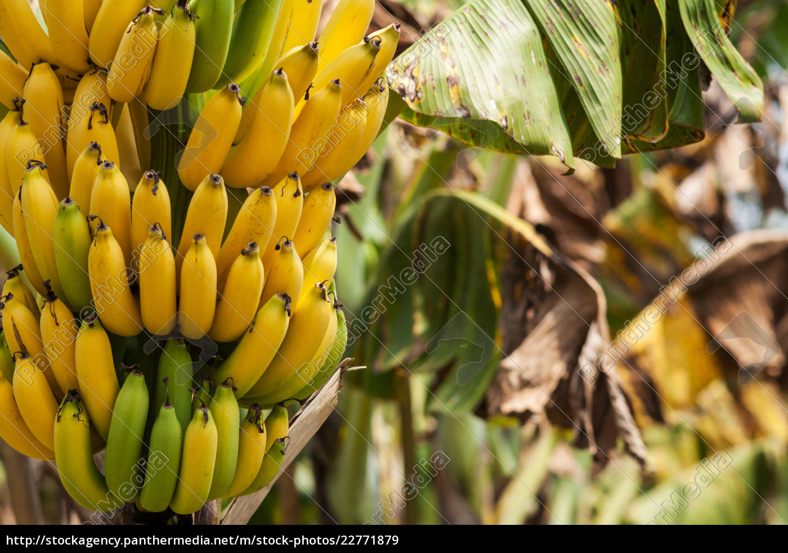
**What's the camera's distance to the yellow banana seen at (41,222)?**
720 mm.

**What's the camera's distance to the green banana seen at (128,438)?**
715 mm.

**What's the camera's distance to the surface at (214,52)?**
740 mm.

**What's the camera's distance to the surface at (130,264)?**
733 mm.

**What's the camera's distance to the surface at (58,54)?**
746 mm.

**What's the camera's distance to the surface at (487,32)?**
1061 mm.

